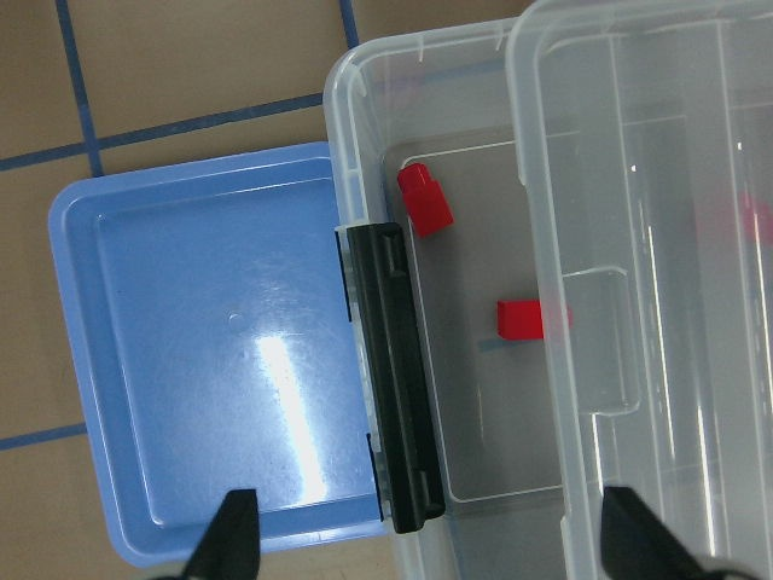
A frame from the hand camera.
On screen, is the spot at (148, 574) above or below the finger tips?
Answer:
below
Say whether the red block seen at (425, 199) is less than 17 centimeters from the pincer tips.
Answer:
no
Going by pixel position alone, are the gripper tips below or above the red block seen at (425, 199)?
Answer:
below
